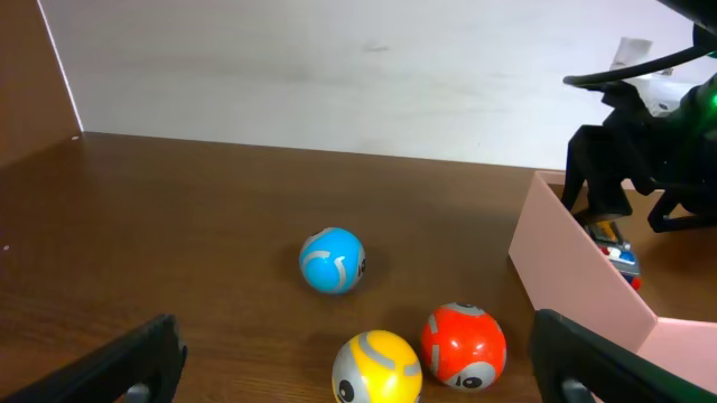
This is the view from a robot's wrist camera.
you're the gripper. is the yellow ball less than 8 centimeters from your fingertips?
No.
